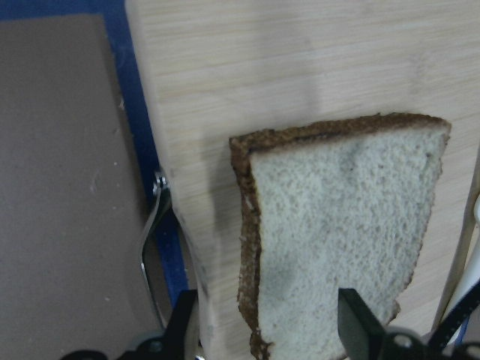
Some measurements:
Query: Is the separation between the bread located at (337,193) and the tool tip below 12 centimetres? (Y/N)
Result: Y
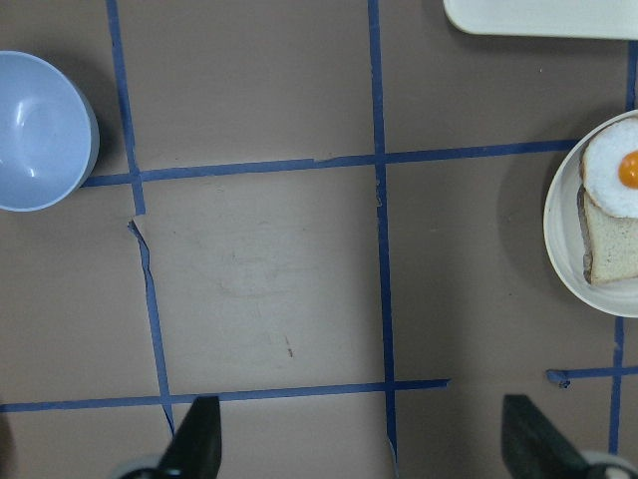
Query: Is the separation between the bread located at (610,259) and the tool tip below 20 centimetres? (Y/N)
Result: N
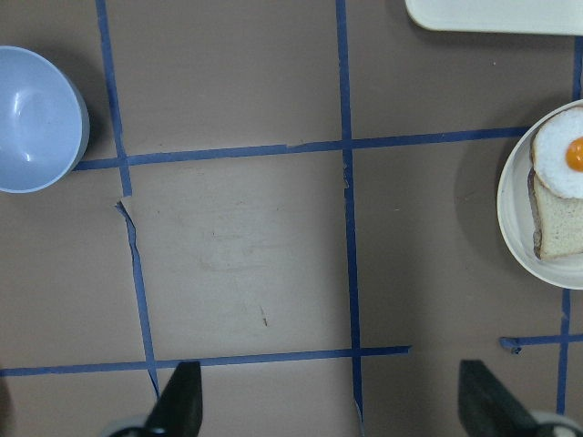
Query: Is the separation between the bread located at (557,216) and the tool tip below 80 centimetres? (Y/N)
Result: Y
